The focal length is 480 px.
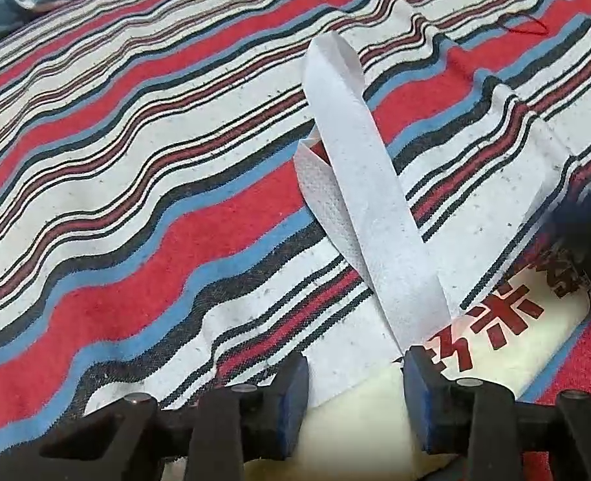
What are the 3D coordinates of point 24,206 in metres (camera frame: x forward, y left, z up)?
(0.241, 0.152, 0.020)

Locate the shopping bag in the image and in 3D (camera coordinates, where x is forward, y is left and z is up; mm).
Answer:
[495,331], at (159, -70, -32)

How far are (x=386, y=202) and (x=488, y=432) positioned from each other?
0.363 feet

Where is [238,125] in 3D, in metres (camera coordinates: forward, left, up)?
(0.264, 0.032, 0.064)

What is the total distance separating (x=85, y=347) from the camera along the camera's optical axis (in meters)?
0.174

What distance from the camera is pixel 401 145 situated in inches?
9.28

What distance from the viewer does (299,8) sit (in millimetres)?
365

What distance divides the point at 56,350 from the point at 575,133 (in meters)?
0.283

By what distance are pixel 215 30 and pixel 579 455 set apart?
1.211 feet

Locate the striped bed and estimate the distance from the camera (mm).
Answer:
(68,182), 246 mm

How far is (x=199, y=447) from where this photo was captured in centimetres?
8.2

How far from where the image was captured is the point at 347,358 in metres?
0.164

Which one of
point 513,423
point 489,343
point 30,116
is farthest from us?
point 30,116

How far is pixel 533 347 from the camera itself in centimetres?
15.5

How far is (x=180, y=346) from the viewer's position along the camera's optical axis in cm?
17.3

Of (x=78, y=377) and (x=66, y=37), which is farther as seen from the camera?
(x=66, y=37)

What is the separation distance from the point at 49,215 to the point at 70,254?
38 mm

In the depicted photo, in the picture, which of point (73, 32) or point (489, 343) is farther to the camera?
point (73, 32)

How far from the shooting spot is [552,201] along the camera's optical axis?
20.0 centimetres
